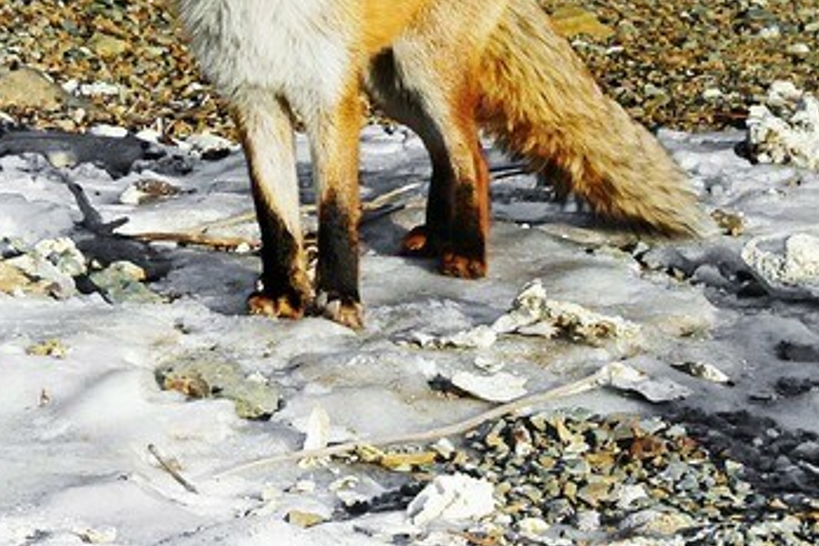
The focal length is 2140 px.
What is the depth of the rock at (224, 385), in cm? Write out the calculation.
Endpoints: (158, 364), (279, 406)
Actual span ~ 25.4 cm
Span in the image = sqrt((279 - 158)**2 + (406 - 364)**2) = 128 px
Depth = focal length * actual span / span in the image = 2140 * 25.4 / 128 = 424.7 cm
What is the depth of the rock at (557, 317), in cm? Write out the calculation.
Endpoints: (494, 322), (640, 339)
Actual span ~ 31.2 cm
Span in the image = sqrt((640 - 494)**2 + (339 - 322)**2) = 147 px
Depth = focal length * actual span / span in the image = 2140 * 31.2 / 147 = 454.2 cm
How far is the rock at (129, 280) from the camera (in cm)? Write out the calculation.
Endpoints: (87, 275), (163, 298)
Actual span ~ 17.8 cm
Span in the image = sqrt((163 - 87)**2 + (298 - 275)**2) = 79 px
Depth = focal length * actual span / span in the image = 2140 * 17.8 / 79 = 482.2 cm
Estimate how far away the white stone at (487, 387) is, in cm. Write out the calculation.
Endpoints: (436, 380), (526, 384)
Actual span ~ 17.8 cm
Span in the image = sqrt((526 - 436)**2 + (384 - 380)**2) = 90 px
Depth = focal length * actual span / span in the image = 2140 * 17.8 / 90 = 423.2 cm
